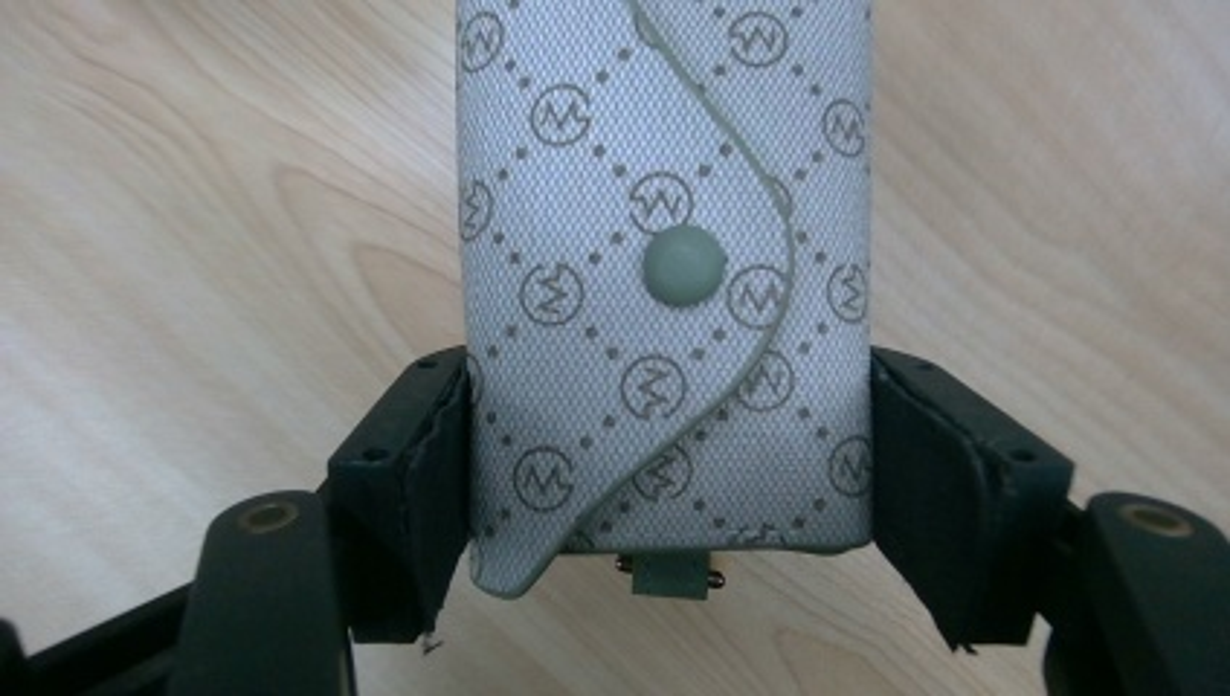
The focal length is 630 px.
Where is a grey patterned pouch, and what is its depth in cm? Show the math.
Pixel: (668, 291)
Edges: (468, 298), (865, 298)
Apparent span = 865 − 468 = 397 px
Actual span ≈ 5.0 cm
Distance from the camera = focal length × actual span / apparent span = 630 × 5.0 / 397 = 7.9 cm
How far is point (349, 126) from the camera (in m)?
0.16
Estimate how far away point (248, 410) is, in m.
0.16
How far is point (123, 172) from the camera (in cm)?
16.0
